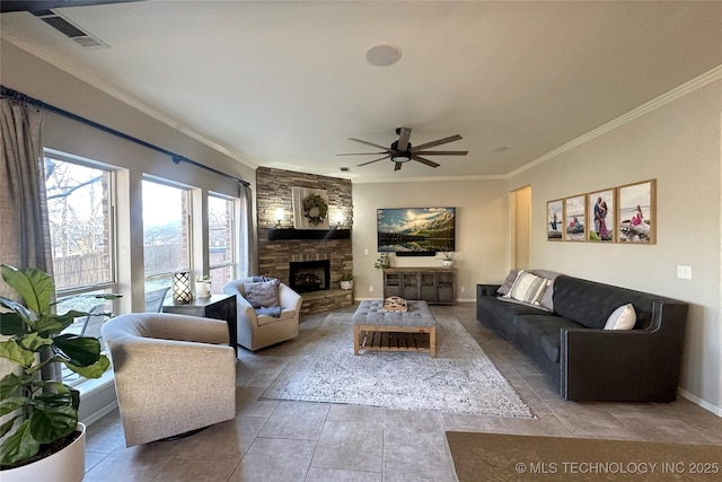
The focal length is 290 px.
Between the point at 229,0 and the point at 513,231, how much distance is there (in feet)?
20.3

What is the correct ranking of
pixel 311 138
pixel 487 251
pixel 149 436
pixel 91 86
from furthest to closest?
pixel 487 251 → pixel 311 138 → pixel 91 86 → pixel 149 436

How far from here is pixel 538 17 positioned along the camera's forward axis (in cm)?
168

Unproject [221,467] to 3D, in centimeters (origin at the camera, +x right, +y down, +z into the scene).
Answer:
(-87, 142, 185)

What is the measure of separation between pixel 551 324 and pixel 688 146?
79.2 inches

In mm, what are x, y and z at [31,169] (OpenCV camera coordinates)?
(-2084, -449, 1862)

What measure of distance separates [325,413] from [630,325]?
2.74 metres

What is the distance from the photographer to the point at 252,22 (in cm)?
172

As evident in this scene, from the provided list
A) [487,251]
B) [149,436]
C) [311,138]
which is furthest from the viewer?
[487,251]

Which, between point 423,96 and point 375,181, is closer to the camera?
point 423,96

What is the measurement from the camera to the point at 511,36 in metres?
1.85

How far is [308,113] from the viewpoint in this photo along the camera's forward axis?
9.95 ft

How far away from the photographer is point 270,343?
382cm

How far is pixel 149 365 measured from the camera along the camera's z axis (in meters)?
1.93

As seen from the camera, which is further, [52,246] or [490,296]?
[490,296]

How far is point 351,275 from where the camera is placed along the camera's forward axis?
20.9 feet

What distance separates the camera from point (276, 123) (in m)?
3.32

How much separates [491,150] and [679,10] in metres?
2.79

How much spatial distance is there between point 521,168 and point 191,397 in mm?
6088

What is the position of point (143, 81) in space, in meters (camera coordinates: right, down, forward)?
(-1.79, -1.31, 2.43)

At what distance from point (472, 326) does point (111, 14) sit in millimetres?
5127

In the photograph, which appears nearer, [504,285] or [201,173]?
[201,173]

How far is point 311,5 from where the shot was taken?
1.60 m
